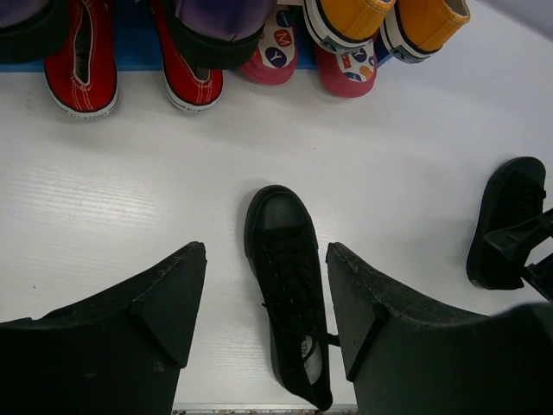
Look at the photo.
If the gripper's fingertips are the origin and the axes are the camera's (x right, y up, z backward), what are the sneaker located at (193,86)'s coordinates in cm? (-8.0, 14.2, -18.8)
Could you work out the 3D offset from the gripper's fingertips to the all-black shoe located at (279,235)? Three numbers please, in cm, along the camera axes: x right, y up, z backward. (0.6, -1.0, -23.4)
